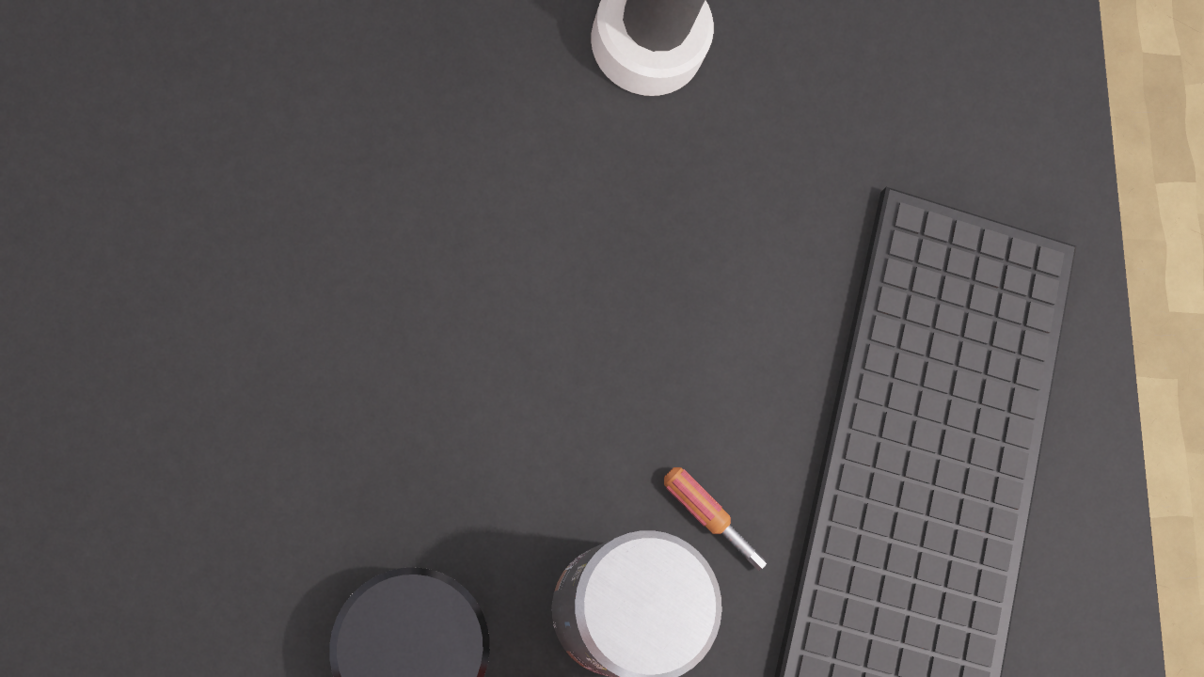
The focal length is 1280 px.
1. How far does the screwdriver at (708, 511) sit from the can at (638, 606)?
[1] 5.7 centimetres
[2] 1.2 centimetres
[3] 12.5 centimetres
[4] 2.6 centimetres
[3]
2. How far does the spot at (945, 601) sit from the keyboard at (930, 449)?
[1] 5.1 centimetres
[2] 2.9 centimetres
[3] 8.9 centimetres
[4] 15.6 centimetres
[3]
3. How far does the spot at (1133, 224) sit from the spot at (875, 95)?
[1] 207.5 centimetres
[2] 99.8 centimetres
[2]
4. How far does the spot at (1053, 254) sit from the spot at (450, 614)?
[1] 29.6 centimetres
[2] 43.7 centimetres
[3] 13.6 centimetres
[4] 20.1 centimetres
[2]
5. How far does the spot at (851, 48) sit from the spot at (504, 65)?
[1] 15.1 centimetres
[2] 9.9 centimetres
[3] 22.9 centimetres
[3]
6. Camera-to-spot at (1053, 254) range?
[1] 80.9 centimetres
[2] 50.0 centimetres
[1]
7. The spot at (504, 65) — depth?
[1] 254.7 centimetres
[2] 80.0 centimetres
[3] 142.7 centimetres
[2]
